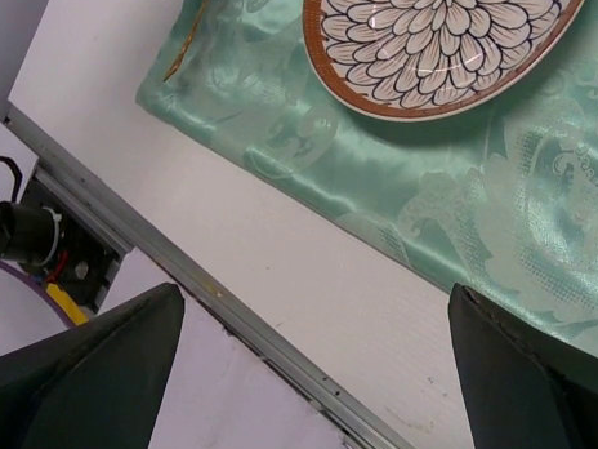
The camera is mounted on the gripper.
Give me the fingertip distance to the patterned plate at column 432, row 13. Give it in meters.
roughly 0.278 m

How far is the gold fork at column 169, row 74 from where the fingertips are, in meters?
roughly 0.435 m

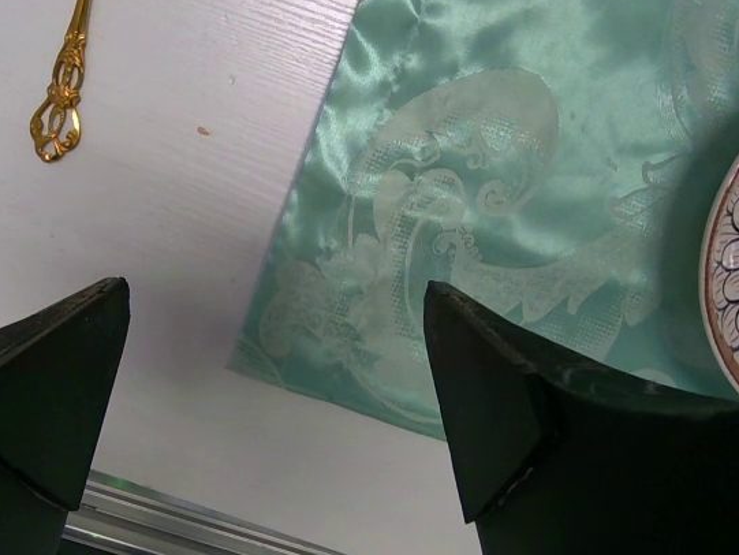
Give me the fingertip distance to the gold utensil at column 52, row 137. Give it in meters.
roughly 0.183 m

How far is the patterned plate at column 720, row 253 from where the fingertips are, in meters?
roughly 0.251 m

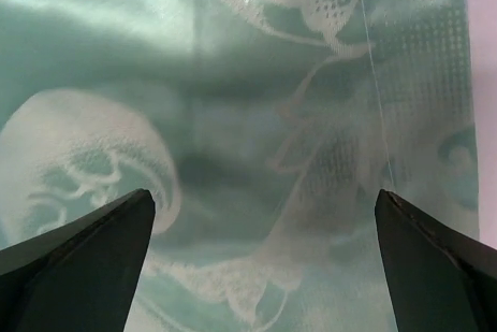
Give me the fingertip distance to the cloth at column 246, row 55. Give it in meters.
roughly 0.050 m

